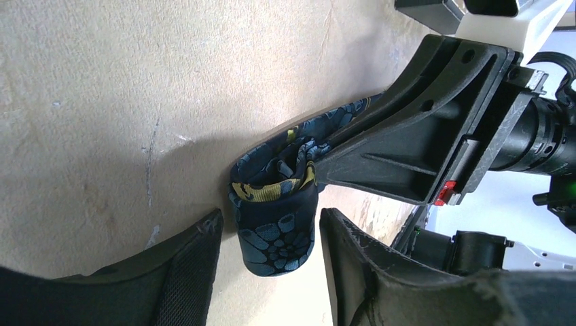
- Say the depth of pixel (284, 226). In cm, please. Return JSON.
- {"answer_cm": 13.0}
- Which one is deeper in the image, pixel (386, 222) or pixel (494, 81)? Return JSON.
- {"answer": "pixel (386, 222)"}
- Would you say pixel (407, 79) lies more than 8 cm from where the camera is? Return JSON.
- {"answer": true}
- Pixel (109, 191) or pixel (458, 128), farther from camera? Return JSON.
- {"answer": "pixel (458, 128)"}
- Please determine how far apart pixel (109, 191) and pixel (386, 222) are. In cm, please. Return JSON.
- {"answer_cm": 37.1}
- What's the depth to pixel (364, 85)? In cm, please. Return JSON.
- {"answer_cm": 26.5}
